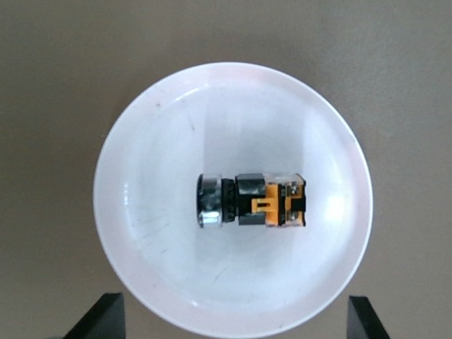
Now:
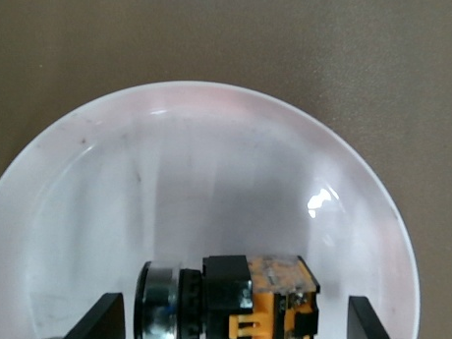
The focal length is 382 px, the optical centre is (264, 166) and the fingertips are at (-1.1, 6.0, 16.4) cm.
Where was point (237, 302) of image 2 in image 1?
[256, 191]
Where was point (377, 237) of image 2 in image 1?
[346, 159]
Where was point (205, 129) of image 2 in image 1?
[234, 93]
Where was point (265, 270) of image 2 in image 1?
[274, 178]
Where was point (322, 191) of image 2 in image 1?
[310, 131]
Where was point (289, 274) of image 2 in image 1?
[288, 179]
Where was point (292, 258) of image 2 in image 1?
[292, 174]
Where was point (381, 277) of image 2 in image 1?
[349, 185]
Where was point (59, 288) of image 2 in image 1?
[144, 201]
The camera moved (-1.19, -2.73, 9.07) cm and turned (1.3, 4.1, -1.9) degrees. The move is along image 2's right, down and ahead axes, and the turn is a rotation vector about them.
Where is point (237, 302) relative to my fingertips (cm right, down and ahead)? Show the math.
Same point in image 1: (256, 191)
Lens distortion: small
With the camera's turn undone = (256, 191) rotated by (-1.3, -4.1, 1.9) degrees = (228, 199)
Shift in y = 199 - 302 = -103 px
Pixels from centre = 199 - 166 = 33 px
Depth = (focal length × move down - pixels from centre × move ahead) / shift = (382 × (-2.73) - 33 × 9.07) / (-103) = (-1042.86 - 299.31) / (-103) = -1342.17 / (-103) = 13.0 cm
Right of the camera = (x - centre x) × depth / focal length = (237 - 264) × 13.0 / 382 = -0.9 cm
Down from the camera = (y - centre y) × depth / focal length = (302 - 166) × 13.0 / 382 = 4.6 cm
From the fingertips = (right, down, depth) - fingertips = (-0.9, 4.6, 13.0) - (-1.1, 6.0, 16.4) = (0.2, -1.4, -3.4) cm
If I closed now, would that point be between the fingertips? maybe
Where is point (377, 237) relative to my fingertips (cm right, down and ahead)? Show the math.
Same point in image 1: (346, 159)
Lens distortion: small
With the camera's turn undone = (346, 159) rotated by (-1.3, -4.1, 1.9) degrees = (318, 170)
Shift in y = 170 - 237 = -67 px
Pixels from centre = 170 - 166 = 4 px
Depth = (focal length × move down - pixels from centre × move ahead) / shift = (382 × (-2.73) - 4 × 9.07) / (-67) = (-1042.86 - 36.28) / (-67) = -1079.14 / (-67) = 16.1 cm
Right of the camera = (x - centre x) × depth / focal length = (377 - 264) × 16.1 / 382 = 4.8 cm
Down from the camera = (y - centre y) × depth / focal length = (237 - 166) × 16.1 / 382 = 3.0 cm
From the fingertips = (right, down, depth) - fingertips = (4.8, 3.0, 16.1) - (-1.1, 6.0, 16.4) = (5.9, -3.0, -0.3) cm
If I closed now, would that point be between the fingertips? no
